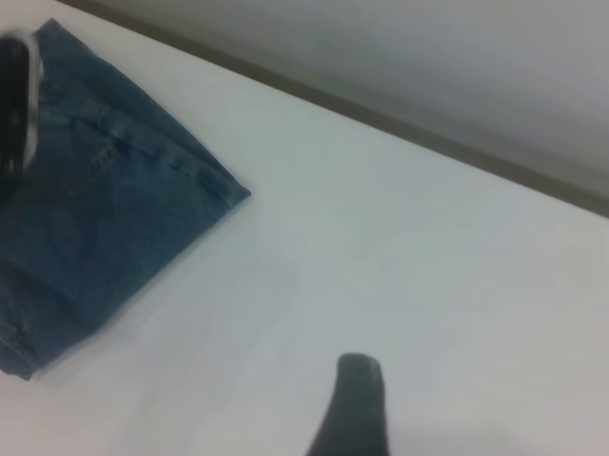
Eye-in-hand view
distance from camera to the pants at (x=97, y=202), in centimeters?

Somewhere near 59.4 cm.

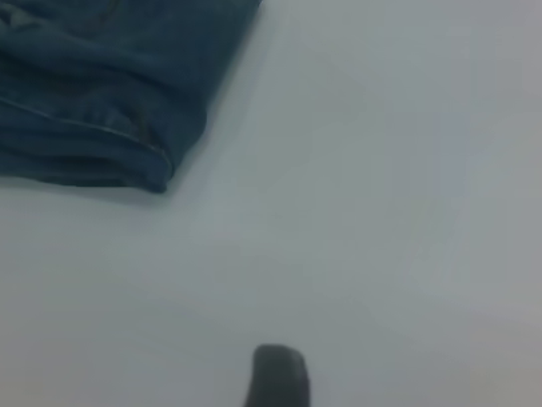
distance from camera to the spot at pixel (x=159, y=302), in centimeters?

Somewhere near 45.5 cm.

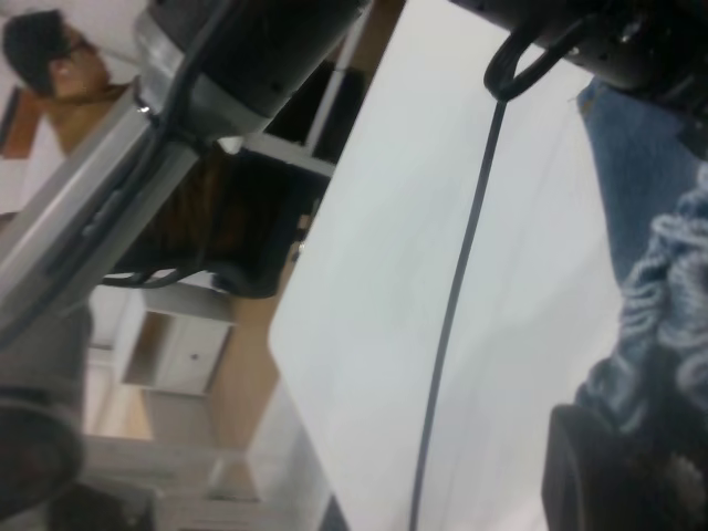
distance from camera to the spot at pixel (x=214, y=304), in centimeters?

Somewhere near 318.9 cm.

